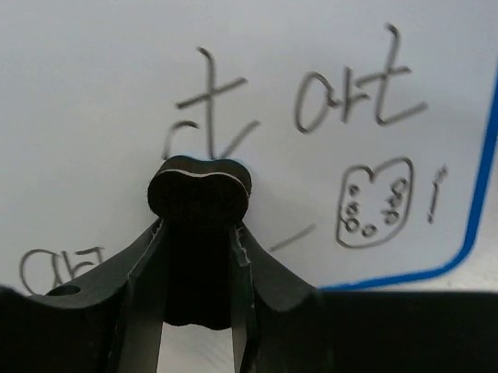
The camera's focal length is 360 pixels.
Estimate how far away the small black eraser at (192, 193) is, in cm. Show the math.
True size ≈ 3.8 cm
Edge pixels: (147, 190), (248, 198)
Size in pixels = √((248 − 147)² + (198 − 190)²) = 101 px
Depth = focal length × true size ÷ size in pixels = 360 × 3.8 ÷ 101 = 13.5 cm
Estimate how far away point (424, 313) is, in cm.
3.3
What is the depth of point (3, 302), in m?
0.04
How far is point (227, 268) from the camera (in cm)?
14.3
